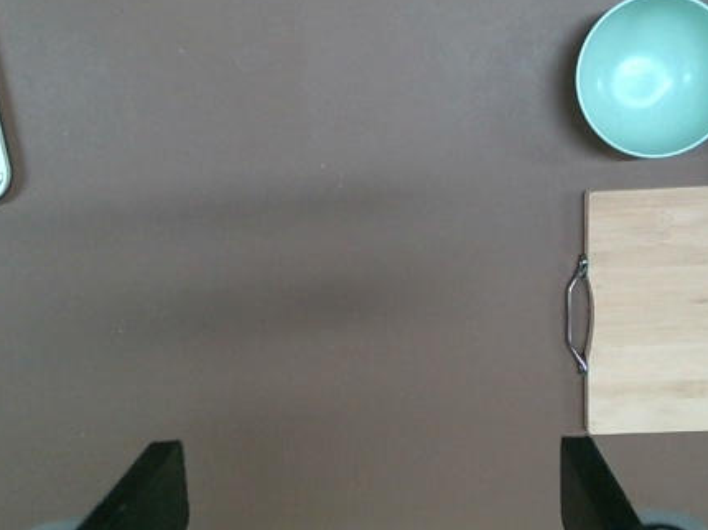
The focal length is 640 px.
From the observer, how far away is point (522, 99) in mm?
549

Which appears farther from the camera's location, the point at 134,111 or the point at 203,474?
the point at 203,474

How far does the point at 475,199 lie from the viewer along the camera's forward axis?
1.888 feet

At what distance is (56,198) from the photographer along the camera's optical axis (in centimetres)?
62.1

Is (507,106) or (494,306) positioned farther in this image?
(494,306)

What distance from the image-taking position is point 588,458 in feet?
0.434

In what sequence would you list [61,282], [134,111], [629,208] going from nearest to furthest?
[629,208] < [134,111] < [61,282]

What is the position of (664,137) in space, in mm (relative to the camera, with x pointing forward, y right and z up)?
(513, 265, 109)

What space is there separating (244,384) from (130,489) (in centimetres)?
52.1

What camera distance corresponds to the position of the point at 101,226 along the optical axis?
62.3 cm

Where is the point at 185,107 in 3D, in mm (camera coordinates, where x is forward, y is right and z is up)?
(586, -152, 144)

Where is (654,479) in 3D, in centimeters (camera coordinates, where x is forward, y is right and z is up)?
(61.5, 29.6, -21.2)

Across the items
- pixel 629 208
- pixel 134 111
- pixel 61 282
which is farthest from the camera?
pixel 61 282

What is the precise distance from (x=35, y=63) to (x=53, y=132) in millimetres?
63

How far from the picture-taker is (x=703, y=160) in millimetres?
543

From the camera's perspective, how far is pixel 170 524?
0.488ft

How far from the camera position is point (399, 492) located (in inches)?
25.71

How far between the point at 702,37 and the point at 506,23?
0.164 meters

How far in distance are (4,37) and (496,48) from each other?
1.456 feet

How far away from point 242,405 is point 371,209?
23.3cm

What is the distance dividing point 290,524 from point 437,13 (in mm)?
519

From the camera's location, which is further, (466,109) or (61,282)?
(61,282)

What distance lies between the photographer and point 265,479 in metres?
0.666
